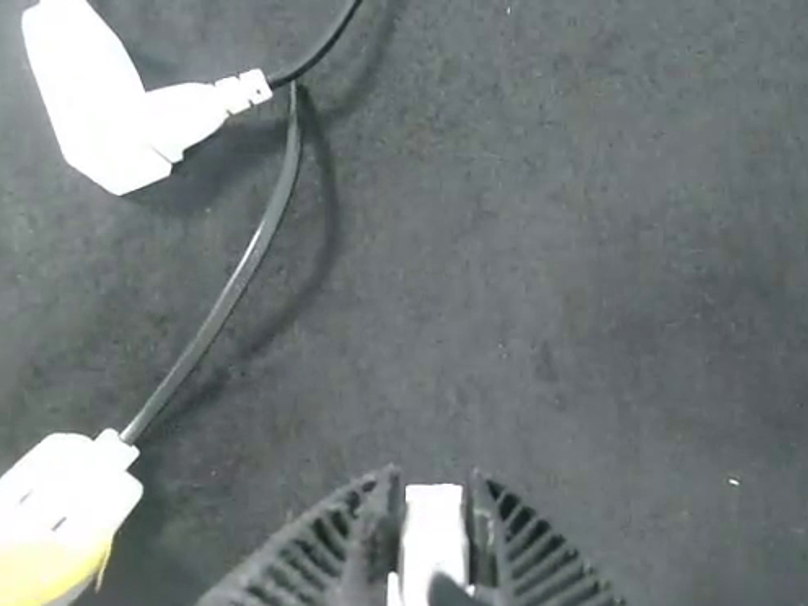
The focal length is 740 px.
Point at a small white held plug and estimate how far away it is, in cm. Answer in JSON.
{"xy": [427, 546], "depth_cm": 11.8}
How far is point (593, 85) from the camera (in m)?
0.226
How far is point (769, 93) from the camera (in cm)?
22.5
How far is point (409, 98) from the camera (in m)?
0.227
